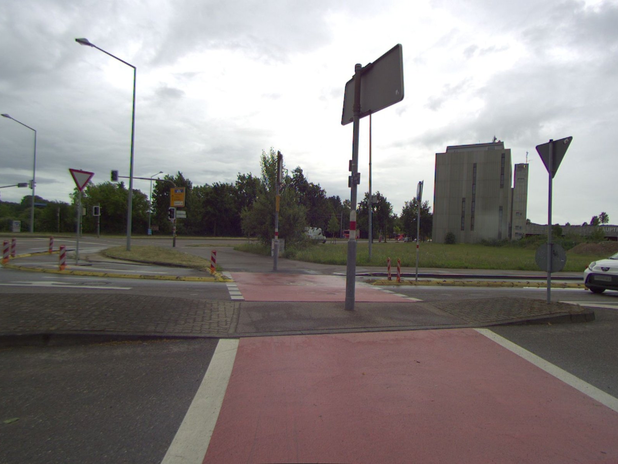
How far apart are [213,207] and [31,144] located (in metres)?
39.7

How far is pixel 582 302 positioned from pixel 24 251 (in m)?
19.2

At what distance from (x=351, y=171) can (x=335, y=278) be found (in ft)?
16.8

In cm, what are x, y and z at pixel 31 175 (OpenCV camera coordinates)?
(-2604, -507, 3553)

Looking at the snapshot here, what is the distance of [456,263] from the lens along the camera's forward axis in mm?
18530

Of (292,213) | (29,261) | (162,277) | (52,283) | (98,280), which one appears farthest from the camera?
(292,213)

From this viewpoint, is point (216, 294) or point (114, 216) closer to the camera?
point (216, 294)

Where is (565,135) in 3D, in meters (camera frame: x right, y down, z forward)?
(5.06, -1.84, 7.56)

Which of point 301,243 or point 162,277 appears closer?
point 162,277

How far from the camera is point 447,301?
758cm

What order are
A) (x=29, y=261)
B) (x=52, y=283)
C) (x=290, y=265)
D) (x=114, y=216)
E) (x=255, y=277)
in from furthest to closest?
(x=114, y=216), (x=290, y=265), (x=29, y=261), (x=255, y=277), (x=52, y=283)

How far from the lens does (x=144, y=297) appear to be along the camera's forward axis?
244 inches

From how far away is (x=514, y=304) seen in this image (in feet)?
23.5

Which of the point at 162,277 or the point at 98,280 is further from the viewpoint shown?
the point at 162,277

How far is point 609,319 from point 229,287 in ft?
24.0

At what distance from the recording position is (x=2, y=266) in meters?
10.6

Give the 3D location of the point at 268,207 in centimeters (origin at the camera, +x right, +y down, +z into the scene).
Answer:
(-246, -142, 2307)

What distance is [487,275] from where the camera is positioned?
1543 cm

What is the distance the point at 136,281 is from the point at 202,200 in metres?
67.7

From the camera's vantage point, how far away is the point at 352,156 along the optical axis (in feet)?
22.0

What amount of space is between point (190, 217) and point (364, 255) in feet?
219

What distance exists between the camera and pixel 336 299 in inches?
291

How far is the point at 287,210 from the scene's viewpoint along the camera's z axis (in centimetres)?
2223
